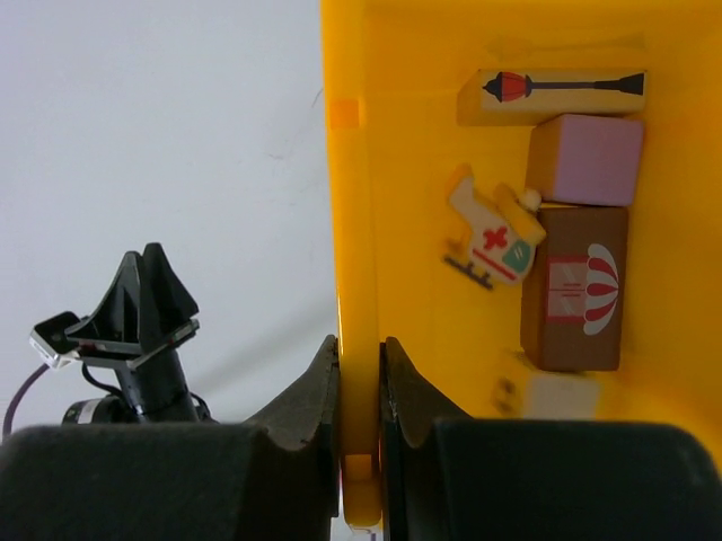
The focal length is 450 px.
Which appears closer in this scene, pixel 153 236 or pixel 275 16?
pixel 275 16

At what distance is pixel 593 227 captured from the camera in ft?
0.635

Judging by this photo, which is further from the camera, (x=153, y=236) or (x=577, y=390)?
(x=153, y=236)

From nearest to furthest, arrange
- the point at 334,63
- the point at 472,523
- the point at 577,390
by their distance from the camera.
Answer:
the point at 472,523 → the point at 334,63 → the point at 577,390

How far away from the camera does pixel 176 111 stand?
0.666m

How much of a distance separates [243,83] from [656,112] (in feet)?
1.988

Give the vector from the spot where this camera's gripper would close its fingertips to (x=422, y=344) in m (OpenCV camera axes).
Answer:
(0.029, 0.011, 0.064)

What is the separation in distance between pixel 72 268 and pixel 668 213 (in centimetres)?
82.4

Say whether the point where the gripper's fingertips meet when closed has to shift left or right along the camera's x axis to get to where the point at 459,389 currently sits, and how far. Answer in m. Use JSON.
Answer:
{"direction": "right", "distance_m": 0.048}

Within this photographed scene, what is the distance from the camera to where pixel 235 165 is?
0.699m

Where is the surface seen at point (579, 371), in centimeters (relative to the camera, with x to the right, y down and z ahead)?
(10.2, 4.7, 21.1)

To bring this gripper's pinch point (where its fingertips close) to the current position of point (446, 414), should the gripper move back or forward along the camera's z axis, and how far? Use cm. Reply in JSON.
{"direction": "back", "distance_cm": 6.5}

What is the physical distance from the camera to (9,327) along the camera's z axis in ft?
2.484

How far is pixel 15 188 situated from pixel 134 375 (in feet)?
1.638

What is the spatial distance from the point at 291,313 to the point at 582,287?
0.643m

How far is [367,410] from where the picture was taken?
0.109 m

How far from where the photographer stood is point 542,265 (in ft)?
0.654

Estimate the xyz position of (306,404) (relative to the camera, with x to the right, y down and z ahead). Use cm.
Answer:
(-1.2, 2.6, 8.8)

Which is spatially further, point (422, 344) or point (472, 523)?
point (422, 344)

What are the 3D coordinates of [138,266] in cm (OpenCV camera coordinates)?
(-19.2, -0.6, 37.1)

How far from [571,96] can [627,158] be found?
36mm

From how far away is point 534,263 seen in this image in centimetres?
20.5

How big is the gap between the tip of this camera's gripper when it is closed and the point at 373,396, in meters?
0.040

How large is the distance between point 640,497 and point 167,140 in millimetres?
757

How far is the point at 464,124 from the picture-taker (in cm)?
19.5

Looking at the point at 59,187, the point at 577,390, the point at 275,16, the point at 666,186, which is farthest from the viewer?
the point at 59,187

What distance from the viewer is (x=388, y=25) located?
0.175 m
